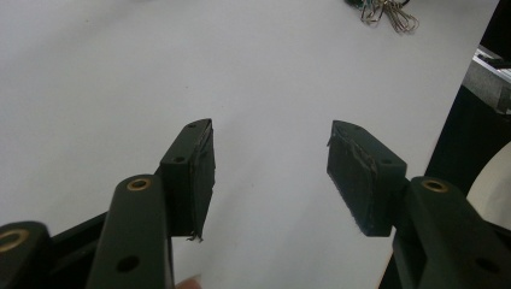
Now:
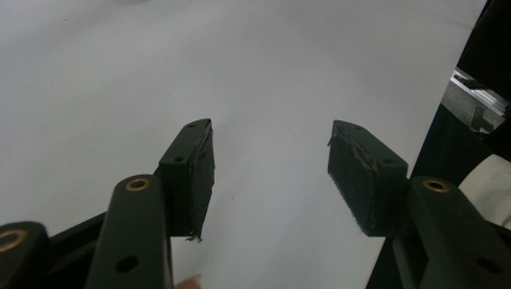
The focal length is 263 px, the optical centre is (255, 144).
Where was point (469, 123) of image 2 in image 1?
[495, 105]
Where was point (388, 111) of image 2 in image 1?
[403, 98]
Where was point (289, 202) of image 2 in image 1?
[302, 197]
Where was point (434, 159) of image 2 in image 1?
[455, 145]
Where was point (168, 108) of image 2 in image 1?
[176, 108]
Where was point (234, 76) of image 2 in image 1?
[241, 71]
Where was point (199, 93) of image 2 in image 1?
[206, 91]
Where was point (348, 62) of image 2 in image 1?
[359, 49]
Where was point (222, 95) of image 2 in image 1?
[229, 92]
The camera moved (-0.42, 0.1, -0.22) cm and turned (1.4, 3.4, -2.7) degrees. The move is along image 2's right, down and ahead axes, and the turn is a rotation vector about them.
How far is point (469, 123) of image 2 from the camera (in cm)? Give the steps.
In image 1: (495, 105)
Lens distortion: small
Without the rotation = (495, 105) rotated by (-1.4, -3.4, 2.7) degrees = (469, 124)
Disparity in y = 124 - 123 = 1 px, too small to triangulate
Depth by eye: about 124.2 cm
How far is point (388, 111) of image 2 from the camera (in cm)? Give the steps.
In image 1: (403, 98)
Lens distortion: small
Without the rotation = (403, 98) rotated by (-1.4, -3.4, 2.7) degrees = (384, 112)
Disparity in x = 384 - 388 = -4 px, too small to triangulate
Depth by eye: about 24.3 cm
